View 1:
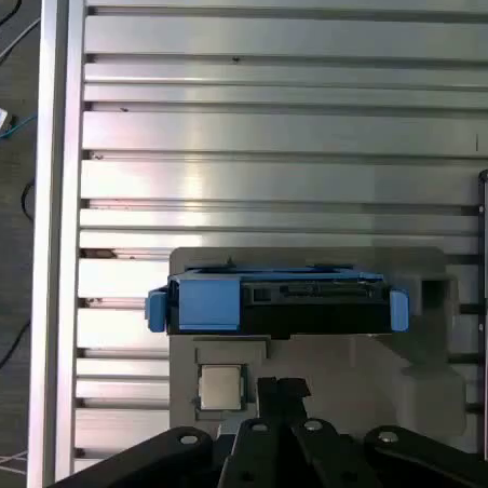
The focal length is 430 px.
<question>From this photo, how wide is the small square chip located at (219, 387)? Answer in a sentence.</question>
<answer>Width-wise, the small square chip located at (219, 387) comes in at 3.3 cm.</answer>
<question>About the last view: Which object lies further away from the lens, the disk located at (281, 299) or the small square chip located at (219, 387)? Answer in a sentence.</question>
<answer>Of the disk located at (281, 299) and the small square chip located at (219, 387), the one with the larger depth is the small square chip.</answer>
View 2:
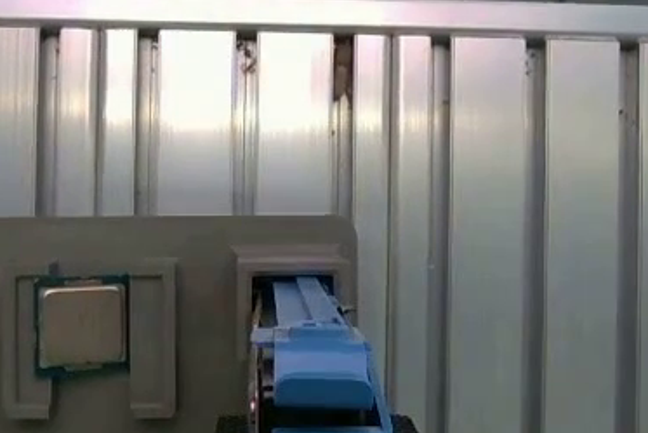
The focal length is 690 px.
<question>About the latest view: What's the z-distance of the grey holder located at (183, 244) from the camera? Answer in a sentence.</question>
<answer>The camera's distance to the grey holder located at (183, 244) comes out to 26.9 cm.</answer>
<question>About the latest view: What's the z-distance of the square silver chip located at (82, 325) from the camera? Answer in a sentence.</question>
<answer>The estimated depth of the square silver chip located at (82, 325) from the camera is 25.9 cm.</answer>
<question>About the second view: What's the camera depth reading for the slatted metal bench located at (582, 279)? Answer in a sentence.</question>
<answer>From the lens, the slatted metal bench located at (582, 279) is about 28.4 cm away.</answer>
